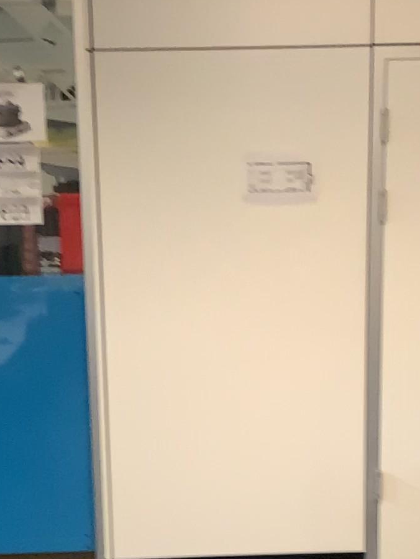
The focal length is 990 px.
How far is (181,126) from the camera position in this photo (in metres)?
3.89

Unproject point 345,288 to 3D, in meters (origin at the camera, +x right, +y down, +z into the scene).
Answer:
(0.54, 0.04, 3.97)

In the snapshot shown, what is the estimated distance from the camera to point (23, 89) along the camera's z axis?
12.8 ft

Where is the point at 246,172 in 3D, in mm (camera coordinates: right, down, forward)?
(143, -410, 3917)

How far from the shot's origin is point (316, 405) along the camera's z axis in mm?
3996

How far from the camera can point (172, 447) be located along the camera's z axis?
13.0 feet

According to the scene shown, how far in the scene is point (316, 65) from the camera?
153 inches

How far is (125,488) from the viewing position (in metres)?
3.97

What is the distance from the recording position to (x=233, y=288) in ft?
12.9

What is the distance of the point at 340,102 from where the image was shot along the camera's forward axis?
154 inches

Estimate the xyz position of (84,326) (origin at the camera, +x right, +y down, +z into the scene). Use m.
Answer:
(-0.51, 0.19, 3.98)

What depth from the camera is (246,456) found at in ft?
13.1
